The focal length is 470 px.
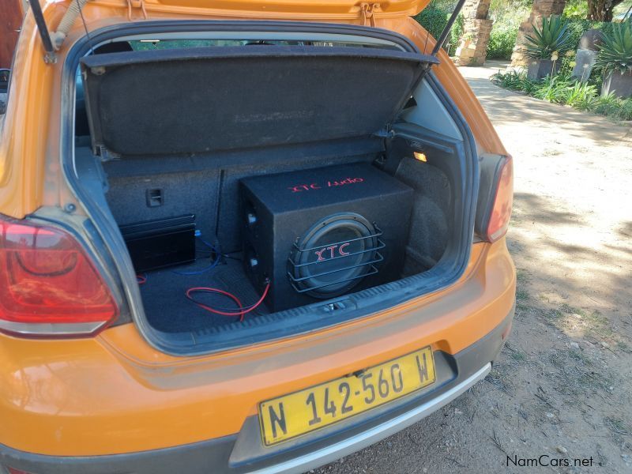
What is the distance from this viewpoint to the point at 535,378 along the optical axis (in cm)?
240

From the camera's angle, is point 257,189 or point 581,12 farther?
point 581,12

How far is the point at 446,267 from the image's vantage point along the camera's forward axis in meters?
1.79

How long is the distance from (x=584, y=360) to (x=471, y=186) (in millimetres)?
1464

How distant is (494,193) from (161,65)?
4.13ft

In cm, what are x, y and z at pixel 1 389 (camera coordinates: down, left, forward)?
(37, 76, 113)

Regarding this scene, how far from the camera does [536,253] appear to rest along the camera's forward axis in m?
3.60

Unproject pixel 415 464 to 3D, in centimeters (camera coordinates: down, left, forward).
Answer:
(94, -41, 193)

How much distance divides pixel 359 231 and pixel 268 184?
0.47m

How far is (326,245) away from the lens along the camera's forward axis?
2031mm

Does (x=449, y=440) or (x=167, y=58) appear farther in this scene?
(x=449, y=440)

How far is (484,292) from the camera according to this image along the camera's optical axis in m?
1.72

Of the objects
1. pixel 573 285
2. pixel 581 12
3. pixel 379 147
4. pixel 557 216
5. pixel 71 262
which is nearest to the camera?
pixel 71 262

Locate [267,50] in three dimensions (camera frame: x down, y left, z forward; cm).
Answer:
(-57, 15, 144)

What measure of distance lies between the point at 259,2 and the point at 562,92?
979 cm

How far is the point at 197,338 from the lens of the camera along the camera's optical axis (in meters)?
1.36

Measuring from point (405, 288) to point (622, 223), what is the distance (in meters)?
3.48

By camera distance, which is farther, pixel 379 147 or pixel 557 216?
pixel 557 216

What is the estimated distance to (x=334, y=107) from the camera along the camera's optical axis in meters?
1.94

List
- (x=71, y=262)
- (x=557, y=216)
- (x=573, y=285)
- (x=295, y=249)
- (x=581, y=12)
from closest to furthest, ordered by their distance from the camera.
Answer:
(x=71, y=262), (x=295, y=249), (x=573, y=285), (x=557, y=216), (x=581, y=12)

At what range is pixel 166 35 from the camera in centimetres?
142

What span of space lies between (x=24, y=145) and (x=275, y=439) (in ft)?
3.35

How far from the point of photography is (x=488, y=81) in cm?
1222
